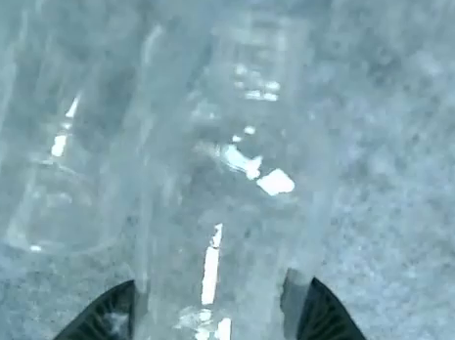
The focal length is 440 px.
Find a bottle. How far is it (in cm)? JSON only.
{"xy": [238, 165], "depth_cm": 12.0}
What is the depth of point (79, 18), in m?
0.115
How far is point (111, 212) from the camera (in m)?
0.141
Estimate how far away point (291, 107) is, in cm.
11.7
